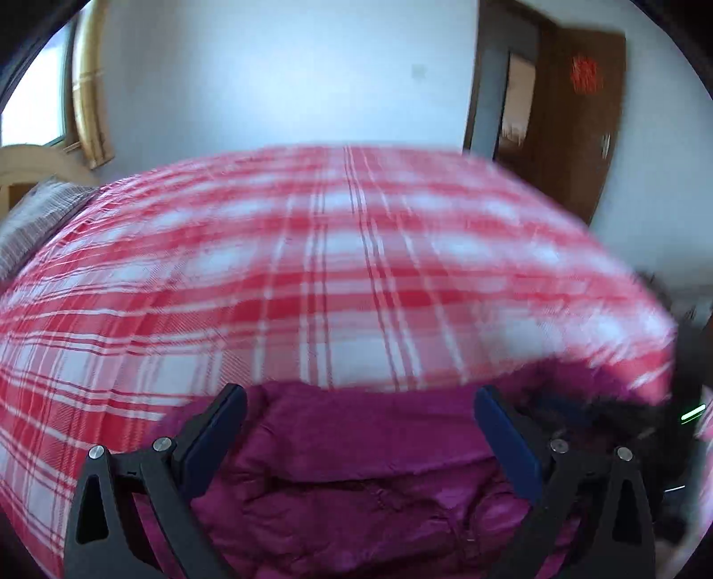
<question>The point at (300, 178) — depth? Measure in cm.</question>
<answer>approximately 55.2 centimetres</answer>
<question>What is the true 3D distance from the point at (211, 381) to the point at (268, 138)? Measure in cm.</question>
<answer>approximately 183.3 centimetres</answer>
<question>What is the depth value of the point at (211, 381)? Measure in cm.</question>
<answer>approximately 19.3 centimetres</answer>
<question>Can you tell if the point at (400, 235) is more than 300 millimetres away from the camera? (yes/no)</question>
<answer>yes</answer>
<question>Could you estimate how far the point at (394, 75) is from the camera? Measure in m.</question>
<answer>approximately 1.360 metres</answer>
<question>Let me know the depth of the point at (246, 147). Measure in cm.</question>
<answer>approximately 151.4 centimetres</answer>
